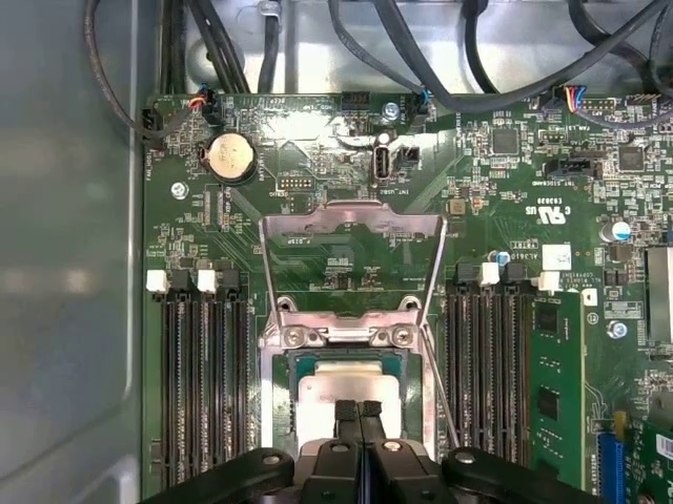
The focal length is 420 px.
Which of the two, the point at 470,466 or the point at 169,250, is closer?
the point at 470,466

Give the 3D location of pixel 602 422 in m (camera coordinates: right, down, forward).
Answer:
(0.119, 0.074, 0.184)

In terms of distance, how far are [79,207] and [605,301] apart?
0.216m

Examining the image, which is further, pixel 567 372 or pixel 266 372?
pixel 266 372

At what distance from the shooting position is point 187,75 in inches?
8.00

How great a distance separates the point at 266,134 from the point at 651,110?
176mm

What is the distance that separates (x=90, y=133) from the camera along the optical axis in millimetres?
148

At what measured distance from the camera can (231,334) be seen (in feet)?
0.596

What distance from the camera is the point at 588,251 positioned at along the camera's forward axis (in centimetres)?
18.6

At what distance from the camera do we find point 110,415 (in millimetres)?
161

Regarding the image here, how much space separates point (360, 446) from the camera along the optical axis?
116mm

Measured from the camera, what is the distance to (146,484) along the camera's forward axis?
17.9 centimetres

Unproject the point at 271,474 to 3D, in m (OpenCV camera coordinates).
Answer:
(-0.014, 0.051, 0.096)

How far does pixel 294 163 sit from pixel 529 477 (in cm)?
14.4

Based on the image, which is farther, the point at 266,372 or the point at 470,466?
the point at 266,372

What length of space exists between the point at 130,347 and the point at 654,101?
0.258 meters

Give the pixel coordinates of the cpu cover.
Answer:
(353, 215)

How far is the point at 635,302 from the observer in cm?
18.6
